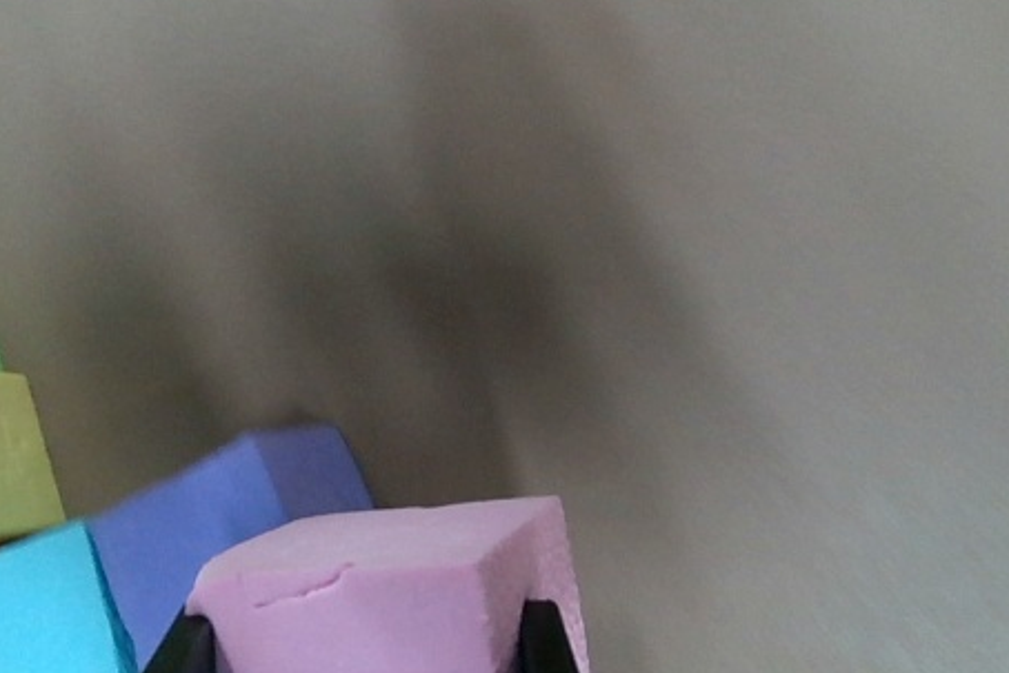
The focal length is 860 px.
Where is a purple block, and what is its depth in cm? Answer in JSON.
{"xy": [272, 478], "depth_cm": 21.8}
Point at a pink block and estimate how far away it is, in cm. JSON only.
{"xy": [365, 623], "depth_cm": 13.3}
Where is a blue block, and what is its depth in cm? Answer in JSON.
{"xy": [30, 638], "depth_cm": 23.4}
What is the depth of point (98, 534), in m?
0.231
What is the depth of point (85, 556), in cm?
23.2
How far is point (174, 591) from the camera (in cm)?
22.2
